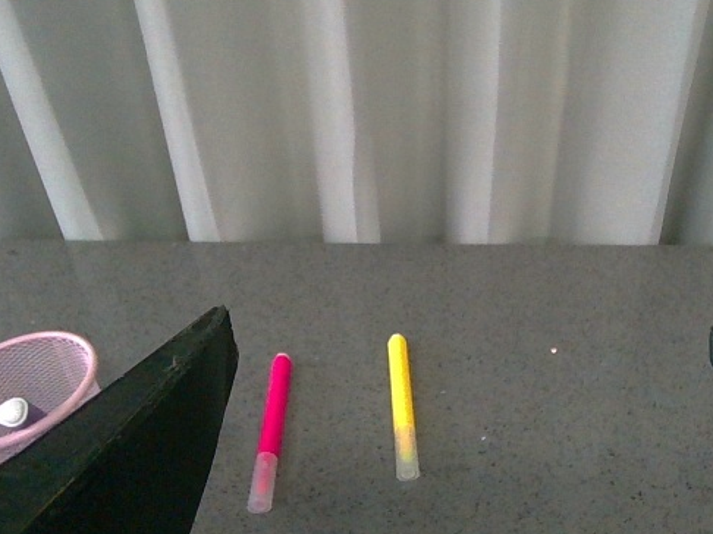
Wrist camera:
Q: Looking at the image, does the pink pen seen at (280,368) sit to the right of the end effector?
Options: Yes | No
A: No
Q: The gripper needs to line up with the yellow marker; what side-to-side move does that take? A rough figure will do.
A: left: 2 centimeters
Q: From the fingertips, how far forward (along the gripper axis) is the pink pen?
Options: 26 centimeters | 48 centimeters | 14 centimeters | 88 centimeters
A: 26 centimeters
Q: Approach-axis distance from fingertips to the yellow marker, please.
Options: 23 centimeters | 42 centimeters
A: 23 centimeters
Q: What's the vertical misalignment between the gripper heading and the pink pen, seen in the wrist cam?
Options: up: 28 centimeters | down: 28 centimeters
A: down: 28 centimeters
